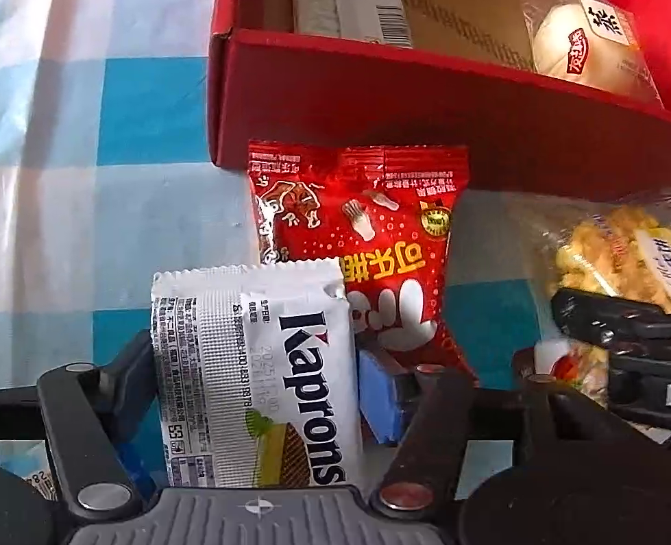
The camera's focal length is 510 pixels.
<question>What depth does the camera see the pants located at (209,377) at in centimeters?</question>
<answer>Not found.</answer>
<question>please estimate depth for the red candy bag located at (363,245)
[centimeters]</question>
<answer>16.0 cm.</answer>
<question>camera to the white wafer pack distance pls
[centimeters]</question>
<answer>13.2 cm.</answer>
